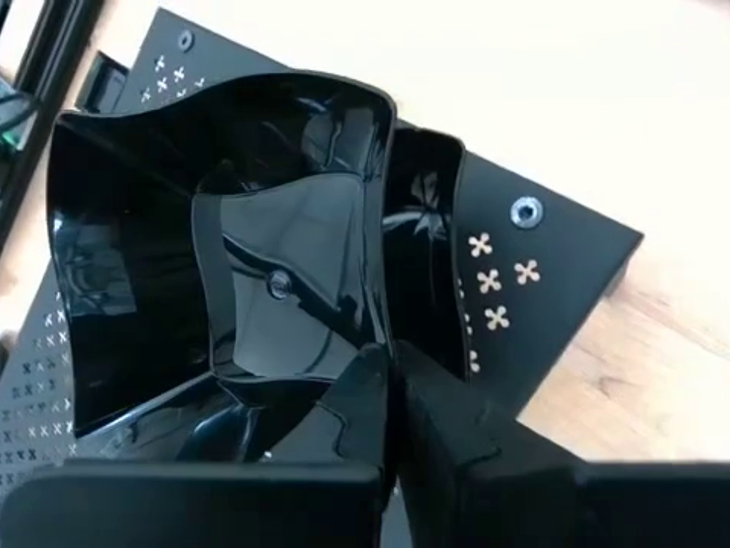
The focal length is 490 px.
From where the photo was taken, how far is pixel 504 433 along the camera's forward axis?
6.6cm

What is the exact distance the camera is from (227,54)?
0.658 feet

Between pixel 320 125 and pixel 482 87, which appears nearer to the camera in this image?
pixel 320 125

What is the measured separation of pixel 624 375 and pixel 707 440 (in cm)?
4.6

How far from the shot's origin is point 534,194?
5.78 inches

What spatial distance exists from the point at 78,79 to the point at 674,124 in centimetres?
54.0

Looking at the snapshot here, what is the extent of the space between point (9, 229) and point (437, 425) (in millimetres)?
627

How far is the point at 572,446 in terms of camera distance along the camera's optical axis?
10.90 inches

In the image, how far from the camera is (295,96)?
4.99 inches

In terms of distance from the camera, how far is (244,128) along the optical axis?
13.7 centimetres

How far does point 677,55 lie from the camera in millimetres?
274

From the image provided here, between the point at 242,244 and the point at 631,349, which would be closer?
the point at 242,244

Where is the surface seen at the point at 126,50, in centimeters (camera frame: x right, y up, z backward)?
(-23.6, 22.1, -47.1)

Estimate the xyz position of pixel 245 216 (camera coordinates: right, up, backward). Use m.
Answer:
(-0.036, 0.017, -0.145)

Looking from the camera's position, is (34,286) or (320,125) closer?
(320,125)

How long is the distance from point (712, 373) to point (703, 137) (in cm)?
12.1

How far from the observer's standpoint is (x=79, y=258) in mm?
143
